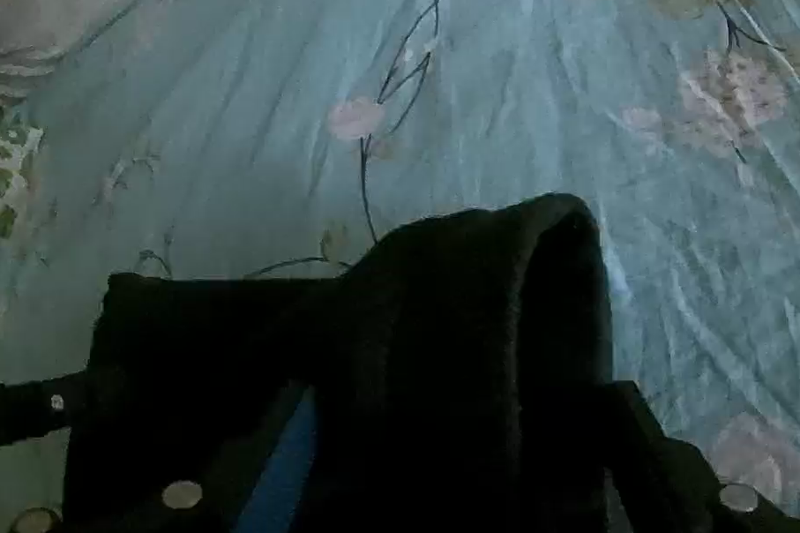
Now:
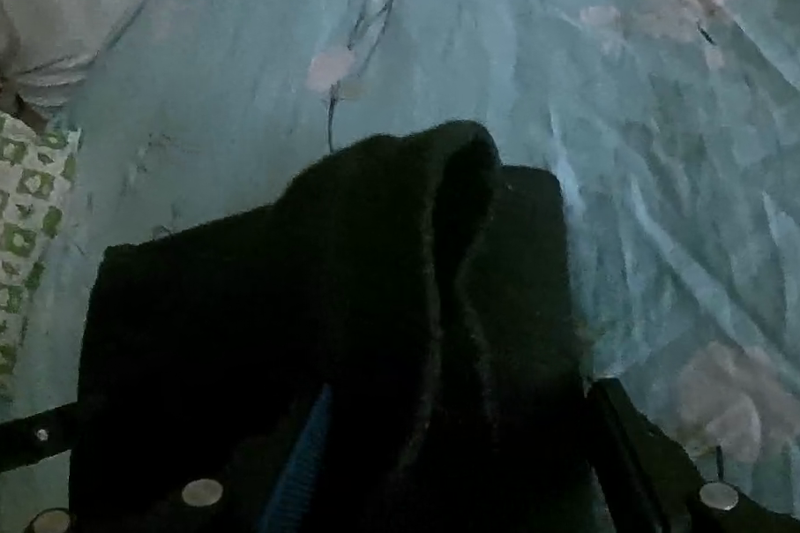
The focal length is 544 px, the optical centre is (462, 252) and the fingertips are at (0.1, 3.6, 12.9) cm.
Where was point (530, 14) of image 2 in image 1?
[574, 104]
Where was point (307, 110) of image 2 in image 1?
[332, 160]
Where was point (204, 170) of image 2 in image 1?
[202, 200]
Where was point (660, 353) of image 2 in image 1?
[699, 421]
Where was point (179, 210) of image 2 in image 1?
[173, 238]
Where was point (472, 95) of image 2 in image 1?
[518, 175]
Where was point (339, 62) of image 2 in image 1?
[368, 115]
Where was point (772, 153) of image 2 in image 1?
[791, 265]
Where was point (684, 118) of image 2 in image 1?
[719, 226]
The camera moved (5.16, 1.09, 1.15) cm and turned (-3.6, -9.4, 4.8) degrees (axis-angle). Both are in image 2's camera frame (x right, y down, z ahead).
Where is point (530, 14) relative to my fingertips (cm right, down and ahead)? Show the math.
In image 1: (574, 104)
Lens distortion: large, but it has little effect on this depth
With the camera's turn undone = (574, 104) rotated by (3.6, 9.4, -4.8) degrees = (659, 45)
Shift in x = 659 − 530 = 129 px
Pixels from centre = 659 − 462 = 197 px
Depth = (focal length × move right − pixels from centre × move ahead) ÷ shift = (544 × 5.16 − 197 × 1.15) ÷ 129 = (2807.04 − 226.55) ÷ 129 = 2580.49 ÷ 129 = 20.0 cm
Right of the camera ≈ 2.7 cm
Down from the camera ≈ -9.4 cm
Offset = (right, down, depth) − fingertips = (2.7, -9.4, 20.0) − (0.1, 3.6, 12.9) = (2.6, -13.0, 7.1) cm
Between the fingers? no
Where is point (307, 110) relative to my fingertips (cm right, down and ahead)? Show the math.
In image 1: (332, 160)
Lens distortion: small
With the camera's turn undone = (332, 160) rotated by (3.6, 9.4, -4.8) degrees = (414, 135)
Shift in x = 414 − 307 = 107 px
Pixels from centre = 414 − 462 = -48 px
Depth = (focal length × move right − pixels from centre × move ahead) ÷ shift = (544 × 5.16 − (-48) × 1.15) ÷ 107 = (2807.04 − (-55.2)) ÷ 107 = 2862.24 ÷ 107 = 26.7 cm
Right of the camera ≈ -8.1 cm
Down from the camera ≈ -7.4 cm
Offset = (right, down, depth) − fingertips = (-8.1, -7.4, 26.7) − (0.1, 3.6, 12.9) = (-8.2, -11.0, 13.8) cm
Between the fingers? no
